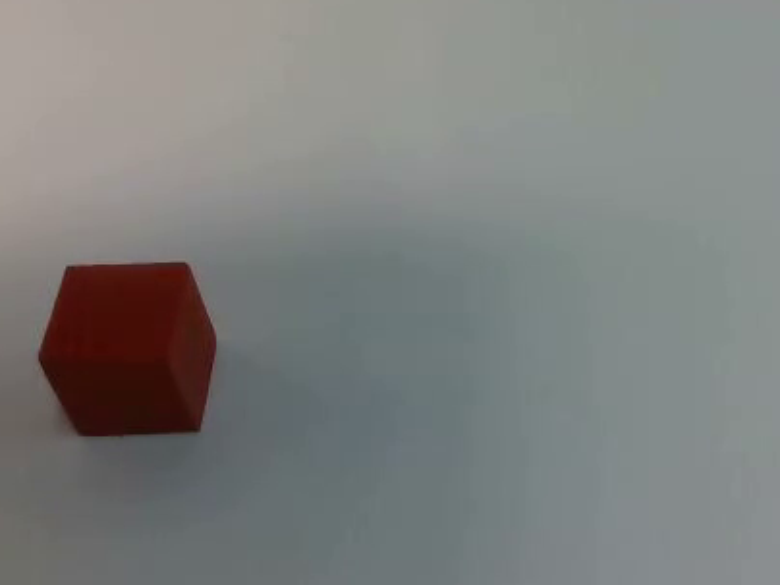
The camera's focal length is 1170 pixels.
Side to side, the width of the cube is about 0.074 meters.
